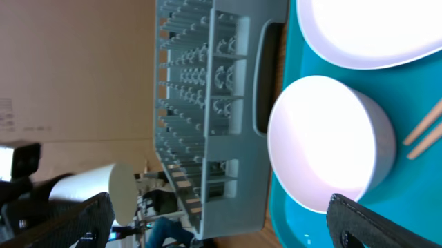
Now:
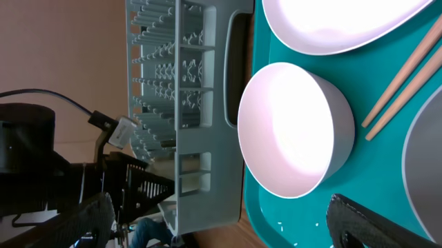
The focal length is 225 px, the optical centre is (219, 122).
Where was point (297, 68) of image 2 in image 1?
[335, 83]
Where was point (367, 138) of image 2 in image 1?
[409, 156]
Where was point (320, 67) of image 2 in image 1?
[359, 81]
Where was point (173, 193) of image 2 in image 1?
[199, 197]
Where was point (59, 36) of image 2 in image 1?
[93, 40]
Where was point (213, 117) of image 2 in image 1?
[242, 125]
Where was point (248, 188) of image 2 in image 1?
[275, 198]
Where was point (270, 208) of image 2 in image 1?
[297, 219]
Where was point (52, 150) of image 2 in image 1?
moved
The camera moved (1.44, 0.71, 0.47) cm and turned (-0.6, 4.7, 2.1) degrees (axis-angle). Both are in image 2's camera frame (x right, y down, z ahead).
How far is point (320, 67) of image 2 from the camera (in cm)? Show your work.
In image 1: (359, 81)
Lens distortion: small
Corrected for the turn = (359, 81) rotated by (0.6, -4.7, -2.1) degrees = (333, 76)
Disparity in x = 333 − 320 = 13 px
Pixels from centre = 333 − 219 = 114 px
Depth = (focal length × move right − pixels from centre × move ahead) ÷ disparity = (225 × 1.44 − 114 × 0.47) ÷ 13 = (324 − 53.58) ÷ 13 = 270.42 ÷ 13 = 20.8 cm
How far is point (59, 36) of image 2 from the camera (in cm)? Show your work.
In image 1: (93, 40)
Lens distortion: small
Corrected for the turn = (93, 40) rotated by (0.6, -4.7, -2.1) degrees = (64, 38)
Disparity in x = 64 − 59 = 5 px, too small to triangulate
Depth by eye ≈ 72.2 cm
